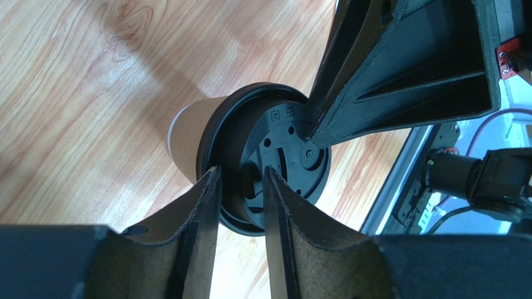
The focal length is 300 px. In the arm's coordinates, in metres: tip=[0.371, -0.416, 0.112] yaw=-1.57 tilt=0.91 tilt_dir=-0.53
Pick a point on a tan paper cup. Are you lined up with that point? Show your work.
Tan paper cup: at (190, 120)
Where the gripper would land, going straight down: (241, 174)
Offset right in the picture ≈ -0.006 m
Offset up in the picture ≈ 0.024 m
Picture right, in the arm's axes = (cos(yaw), sin(yaw)) = (cos(-1.57), sin(-1.57)) = (0.001, -1.000)
Picture up, in the arm's axes = (-sin(yaw), cos(yaw)) = (1.000, 0.001)
Move = offset right * picture right + offset up * picture up = -0.006 * (0.001, -1.000) + 0.024 * (1.000, 0.001) = (0.024, 0.006) m
Goal = tip + move = (0.371, -0.416) + (0.024, 0.006) = (0.395, -0.410) m
Length of the move = sqrt(0.024^2 + 0.006^2) = 0.025 m
Lined up (within 0.02 m)? 0.025 >= 0.02, so no
